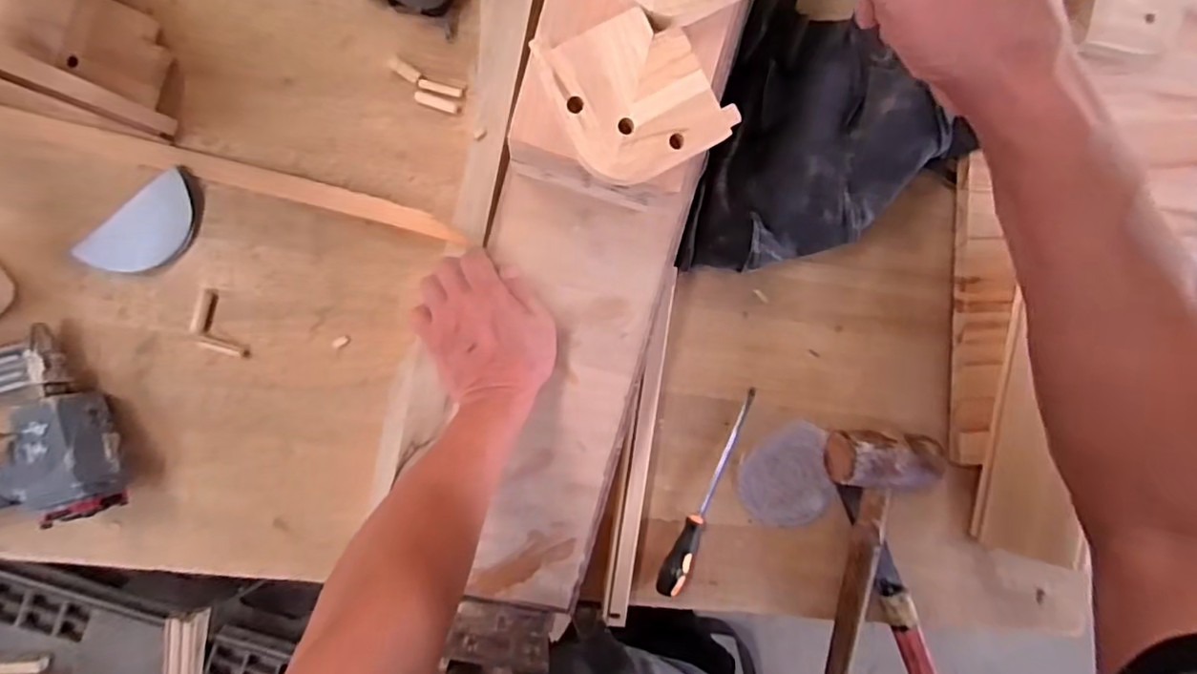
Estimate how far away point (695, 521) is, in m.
0.611
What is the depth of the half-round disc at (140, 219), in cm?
53.2
